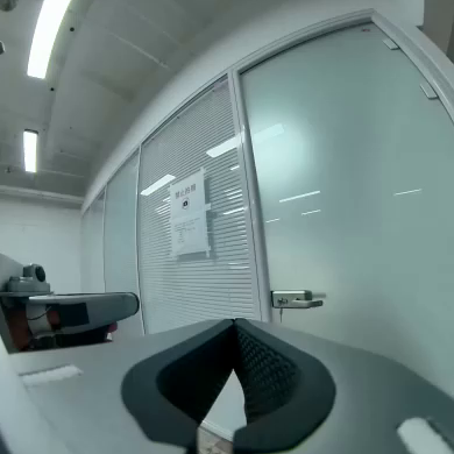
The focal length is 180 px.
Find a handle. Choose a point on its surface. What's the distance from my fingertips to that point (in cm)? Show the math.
Where the fingertips would meet: pixel (224, 316), depth ≈ 10.7 cm
Handle: pixel (295, 303), depth ≈ 65.1 cm
Forward = object depth − fingertip depth = 65.1 − 10.7 = 54.4 cm
Right of the fingertips ≈ 24.5 cm
Down from the fingertips ≈ 22.3 cm
Distance = √(forward² + right² + down²) = √(54.4² + 24.5² + 22.3²) = 63.7 cm
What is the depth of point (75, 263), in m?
3.298
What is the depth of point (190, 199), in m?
1.005
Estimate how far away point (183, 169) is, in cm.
107.1
